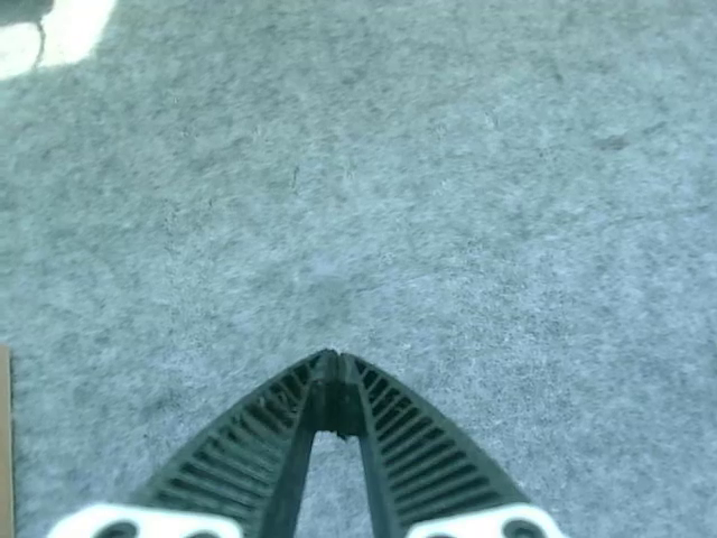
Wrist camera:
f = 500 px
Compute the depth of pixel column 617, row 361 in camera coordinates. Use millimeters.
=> Roughly 188 mm.
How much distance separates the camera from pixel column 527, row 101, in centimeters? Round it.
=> I'd estimate 23 cm.
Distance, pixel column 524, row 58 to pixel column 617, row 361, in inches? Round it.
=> Looks like 6 in.
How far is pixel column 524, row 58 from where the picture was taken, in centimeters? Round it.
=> 23 cm, roughly.
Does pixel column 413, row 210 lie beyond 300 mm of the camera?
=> nope
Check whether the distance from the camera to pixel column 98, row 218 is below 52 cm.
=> yep
